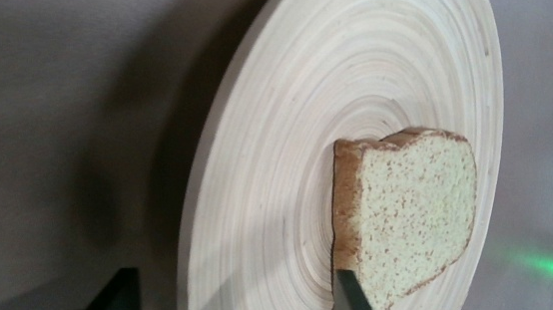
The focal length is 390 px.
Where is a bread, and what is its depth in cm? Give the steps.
Pixel: (404, 188)
Endpoints: (404, 130), (404, 295)
Size in the image = 295 − 130 = 165 px
Actual size ≈ 11.2 cm
Distance from the camera = focal length × actual size / size in the image = 390 × 11.2 / 165 = 26.5 cm
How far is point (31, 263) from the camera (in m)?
0.138
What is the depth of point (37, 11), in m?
0.128
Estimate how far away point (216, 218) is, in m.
0.145
